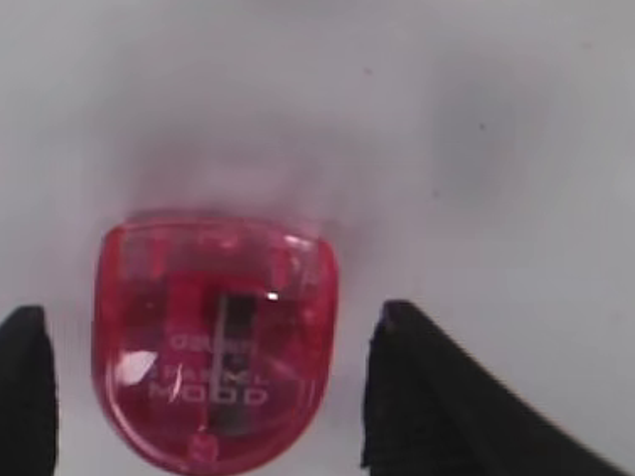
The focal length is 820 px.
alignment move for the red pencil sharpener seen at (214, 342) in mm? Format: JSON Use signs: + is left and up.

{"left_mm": -1, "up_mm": -2}

